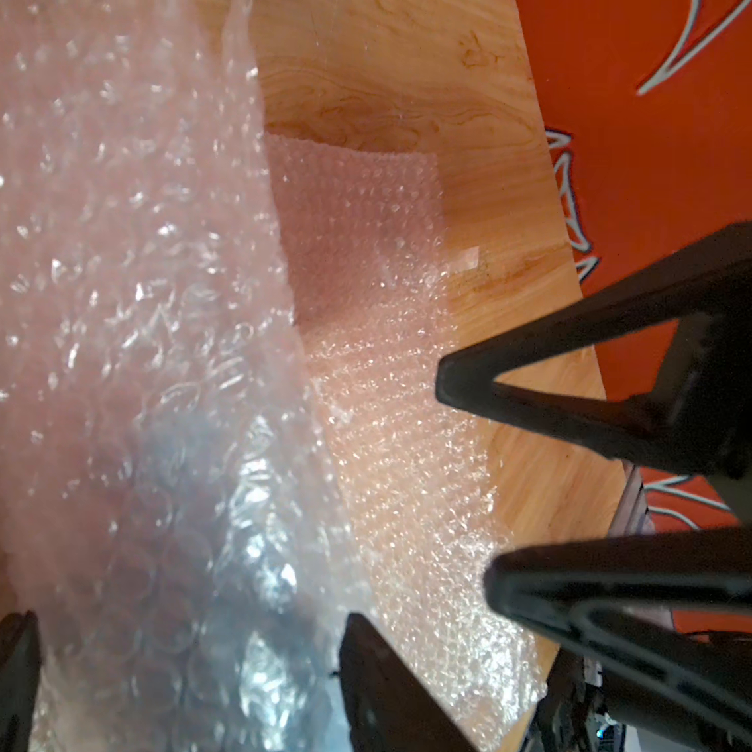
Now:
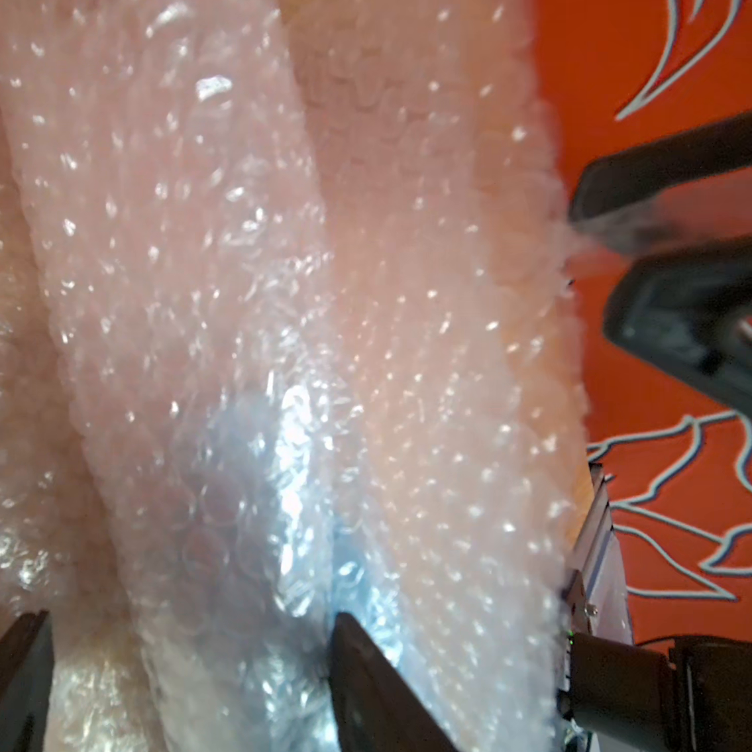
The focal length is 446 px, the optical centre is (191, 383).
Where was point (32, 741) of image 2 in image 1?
on the gripper
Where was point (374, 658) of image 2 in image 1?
on the gripper
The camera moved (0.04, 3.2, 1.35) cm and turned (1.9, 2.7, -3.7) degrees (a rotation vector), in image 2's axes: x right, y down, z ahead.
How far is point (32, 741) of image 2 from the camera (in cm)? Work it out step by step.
Match in image 1: it moves with the camera, so can't triangulate
Depth by eye ≈ 8.5 cm
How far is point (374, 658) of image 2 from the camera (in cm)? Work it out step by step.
Match in image 1: it moves with the camera, so can't triangulate
Depth by eye ≈ 7.8 cm
